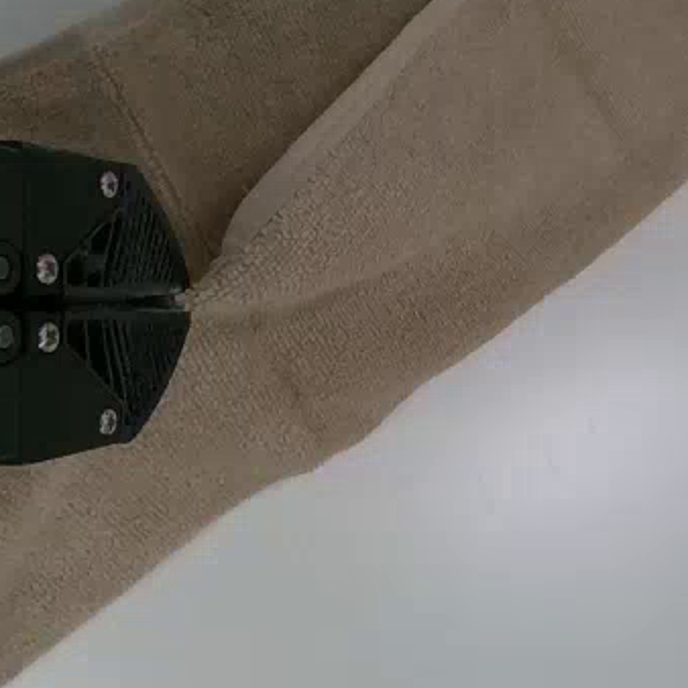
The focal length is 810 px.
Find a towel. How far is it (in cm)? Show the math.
Location: (412, 100)
Endpoints: (123, 6), (404, 395)
Span in the image = sqrt((404 - 123)^2 + (395 - 6)^2) = 480 px
True span ≈ 18.1 cm
Distance from the camera = focal length * true span / span in the image = 810 * 18.1 / 480 = 30.5 cm
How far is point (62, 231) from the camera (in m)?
0.157
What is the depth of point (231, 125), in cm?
28.3
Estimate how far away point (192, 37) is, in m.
0.270
